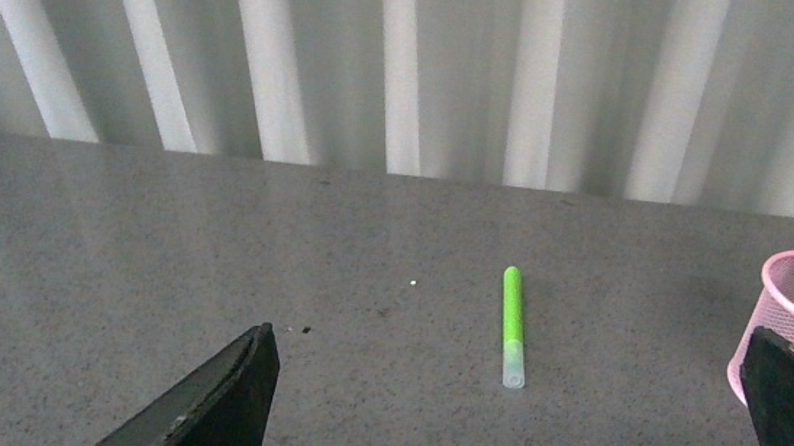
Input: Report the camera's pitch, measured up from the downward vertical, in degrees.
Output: 59°
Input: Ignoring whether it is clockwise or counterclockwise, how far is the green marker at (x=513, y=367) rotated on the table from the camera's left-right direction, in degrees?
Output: 81°
